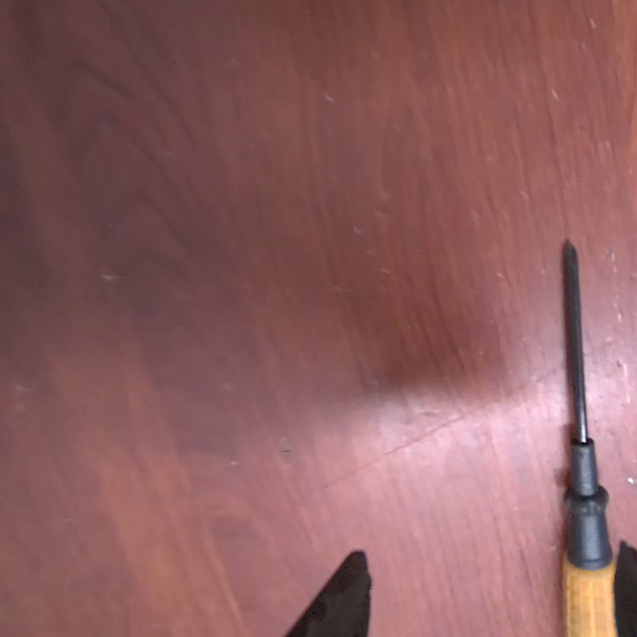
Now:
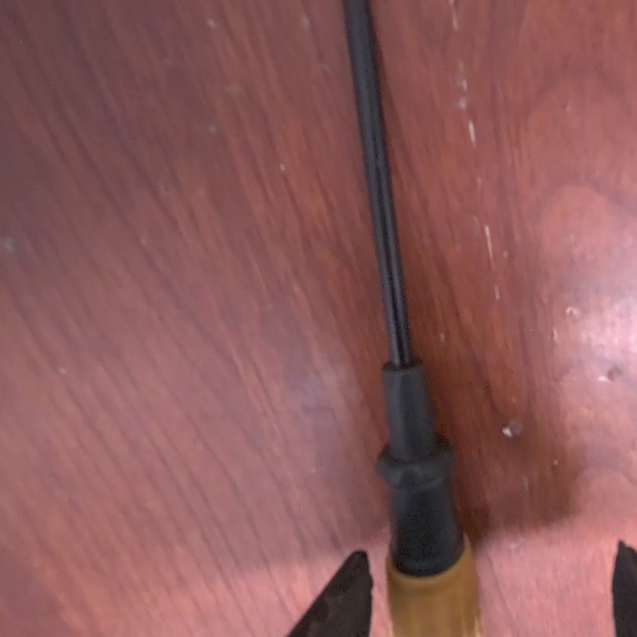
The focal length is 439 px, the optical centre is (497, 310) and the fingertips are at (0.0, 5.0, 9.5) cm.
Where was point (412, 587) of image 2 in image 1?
[585, 577]
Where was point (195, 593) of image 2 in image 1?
[430, 595]
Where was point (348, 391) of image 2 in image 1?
[542, 457]
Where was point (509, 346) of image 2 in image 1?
[633, 429]
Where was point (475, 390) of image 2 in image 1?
[614, 455]
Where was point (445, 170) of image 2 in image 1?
[605, 337]
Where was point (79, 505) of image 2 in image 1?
[374, 534]
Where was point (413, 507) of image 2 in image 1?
[588, 527]
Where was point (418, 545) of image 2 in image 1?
[590, 552]
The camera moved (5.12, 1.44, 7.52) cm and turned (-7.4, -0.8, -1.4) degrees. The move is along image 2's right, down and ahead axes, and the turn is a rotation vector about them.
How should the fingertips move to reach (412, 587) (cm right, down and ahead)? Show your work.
In image 1: (585, 577)
Lens distortion: small
Without the rotation = (585, 577) rotated by (7.4, 0.8, 1.4) degrees = (580, 507)
Shift in x = 580 - 412 = 168 px
Pixels from centre = 580 - 497 = 83 px
Depth = (focal length * move right - pixels from centre * move ahead) / shift = (439 * 5.12 - 83 * 7.52) / 168 = (2247.68 - 624.16) / 168 = 1623.52 / 168 = 9.7 cm
Right of the camera ~ -1.9 cm
Down from the camera ~ 5.7 cm
Offset = (right, down, depth) - fingertips = (-1.9, 5.7, 9.7) - (0.0, 5.0, 9.5) = (-1.9, 0.7, 0.2) cm
Between the fingers? yes
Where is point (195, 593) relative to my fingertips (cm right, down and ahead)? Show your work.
In image 1: (430, 595)
Lens distortion: small
Without the rotation = (430, 595) rotated by (7.4, 0.8, 1.4) degrees = (435, 518)
Shift in x = 435 - 195 = 240 px
Pixels from centre = 435 - 497 = -62 px
Depth = (focal length * move right - pixels from centre * move ahead) / shift = (439 * 5.12 - (-62) * 7.52) / 240 = (2247.68 - (-466.24)) / 240 = 2713.92 / 240 = 11.3 cm
Right of the camera ~ -7.8 cm
Down from the camera ~ 6.8 cm
Offset = (right, down, depth) - fingertips = (-7.8, 6.8, 11.3) - (0.0, 5.0, 9.5) = (-7.8, 1.8, 1.8) cm
Between the fingers? no
